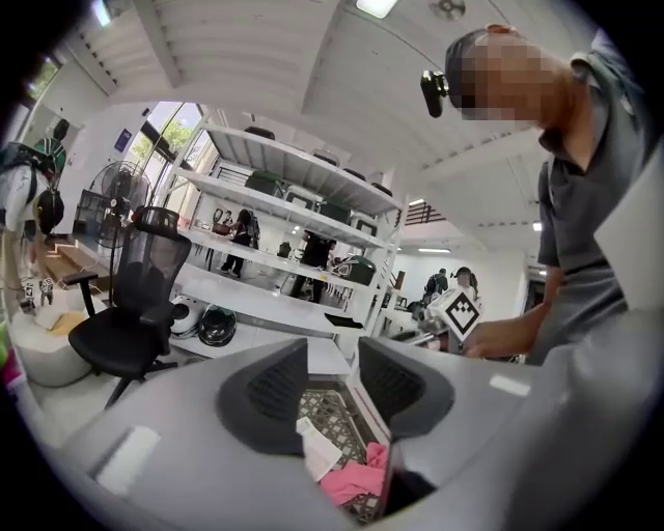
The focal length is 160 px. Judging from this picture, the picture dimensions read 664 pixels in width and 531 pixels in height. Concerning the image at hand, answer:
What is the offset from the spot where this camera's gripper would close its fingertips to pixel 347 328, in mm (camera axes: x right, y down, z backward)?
(101, 539, -1260)

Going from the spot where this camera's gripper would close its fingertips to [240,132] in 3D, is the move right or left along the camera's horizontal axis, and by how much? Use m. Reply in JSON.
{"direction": "left", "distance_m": 0.732}

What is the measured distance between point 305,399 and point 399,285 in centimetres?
461.6

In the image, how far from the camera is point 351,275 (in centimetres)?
135.5

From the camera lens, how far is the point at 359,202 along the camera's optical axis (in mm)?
1672

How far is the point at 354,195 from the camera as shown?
1526mm

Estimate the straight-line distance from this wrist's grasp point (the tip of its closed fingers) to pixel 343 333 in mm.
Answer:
1377

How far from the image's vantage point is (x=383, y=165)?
1971mm

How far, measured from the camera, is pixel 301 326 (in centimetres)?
117.3

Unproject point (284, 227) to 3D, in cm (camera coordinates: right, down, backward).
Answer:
(-206.0, -149.7, -609.5)

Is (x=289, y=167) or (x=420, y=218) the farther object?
(x=420, y=218)

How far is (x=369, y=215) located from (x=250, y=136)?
156.7cm

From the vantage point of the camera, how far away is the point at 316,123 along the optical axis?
61.90 inches

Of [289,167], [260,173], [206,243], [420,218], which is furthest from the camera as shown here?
[420,218]

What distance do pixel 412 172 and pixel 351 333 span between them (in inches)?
97.52

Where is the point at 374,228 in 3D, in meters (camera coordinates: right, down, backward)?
(0.397, -0.365, -1.545)

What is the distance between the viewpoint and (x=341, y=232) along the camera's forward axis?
141.8 centimetres

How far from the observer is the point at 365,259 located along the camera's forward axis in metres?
1.446

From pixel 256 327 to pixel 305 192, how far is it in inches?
60.95

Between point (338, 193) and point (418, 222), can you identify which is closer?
point (338, 193)

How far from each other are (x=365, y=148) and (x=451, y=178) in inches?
57.67

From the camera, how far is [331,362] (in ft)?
4.760

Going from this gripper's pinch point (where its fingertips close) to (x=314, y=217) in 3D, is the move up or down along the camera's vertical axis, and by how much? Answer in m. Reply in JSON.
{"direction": "up", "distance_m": 0.406}

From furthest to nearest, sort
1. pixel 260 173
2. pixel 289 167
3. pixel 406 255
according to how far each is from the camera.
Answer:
pixel 406 255 → pixel 289 167 → pixel 260 173

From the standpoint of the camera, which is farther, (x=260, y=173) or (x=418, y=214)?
(x=418, y=214)

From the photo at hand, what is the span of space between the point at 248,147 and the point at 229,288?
1282 millimetres

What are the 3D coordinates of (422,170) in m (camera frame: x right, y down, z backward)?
(1.384, -1.485, -2.055)
